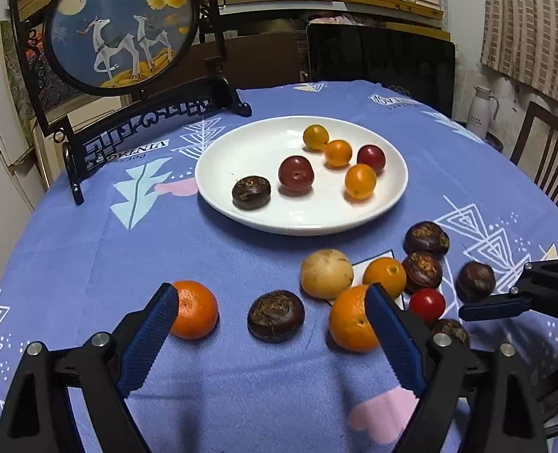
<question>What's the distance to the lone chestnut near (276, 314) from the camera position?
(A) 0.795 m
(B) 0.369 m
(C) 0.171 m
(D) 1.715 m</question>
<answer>C</answer>
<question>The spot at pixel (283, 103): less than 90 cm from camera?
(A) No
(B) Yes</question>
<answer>B</answer>
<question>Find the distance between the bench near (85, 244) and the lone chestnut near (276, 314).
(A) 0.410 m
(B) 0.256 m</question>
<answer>B</answer>
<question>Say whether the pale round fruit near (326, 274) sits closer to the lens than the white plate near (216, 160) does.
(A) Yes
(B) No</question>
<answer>A</answer>
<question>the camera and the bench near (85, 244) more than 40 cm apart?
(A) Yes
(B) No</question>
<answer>B</answer>
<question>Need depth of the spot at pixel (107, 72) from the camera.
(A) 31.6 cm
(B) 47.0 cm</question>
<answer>A</answer>
